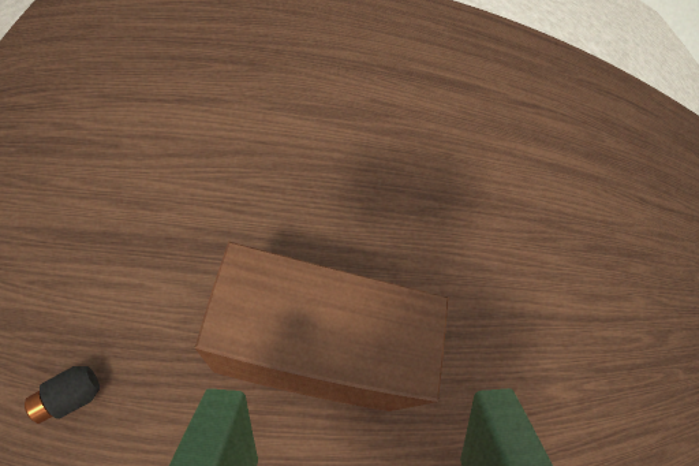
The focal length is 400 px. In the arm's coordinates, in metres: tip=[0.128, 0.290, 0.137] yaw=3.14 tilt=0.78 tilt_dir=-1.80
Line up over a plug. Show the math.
Plug: pixel (62, 394)
Going straight down, the gripper lands at: (305, 430)
Offset right in the image ≈ -0.116 m
Offset up in the image ≈ 0.004 m
Image right, in the arm's axes = (cos(yaw), sin(yaw)) = (cos(3.14), sin(3.14)) = (-1.000, 0.002)
Image up, in the arm's axes = (-sin(yaw), cos(yaw)) = (-0.002, -1.000)
Move = offset right × image right + offset up × image up = -0.116 × (-1.000, 0.002) + 0.004 × (-0.002, -1.000) = (0.116, -0.004) m
New position = tip + move = (0.128, 0.290) + (0.116, -0.004) = (0.244, 0.286) m
Distance to move = √(0.116² + (-0.004)²) = 0.116 m
Lined up already (within 0.02 m)? 0.116 ≥ 0.02, so no
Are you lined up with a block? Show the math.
Block: pixel (322, 331)
Going straight down, the gripper lands at: (305, 430)
Offset right in the image ≈ -0.001 m
Offset up in the image ≈ 0.035 m
Image right, in the arm's axes = (cos(yaw), sin(yaw)) = (cos(3.14), sin(3.14)) = (-1.000, 0.002)
Image up, in the arm's axes = (-sin(yaw), cos(yaw)) = (-0.002, -1.000)
Move = offset right × image right + offset up × image up = -0.001 × (-1.000, 0.002) + 0.035 × (-0.002, -1.000) = (0.001, -0.035) m
New position = tip + move = (0.128, 0.290) + (0.001, -0.035) = (0.129, 0.255) m
Distance to move = √(0.001² + (-0.035)²) = 0.035 m
Lined up (within 0.02 m)? 0.035 ≥ 0.02, so no
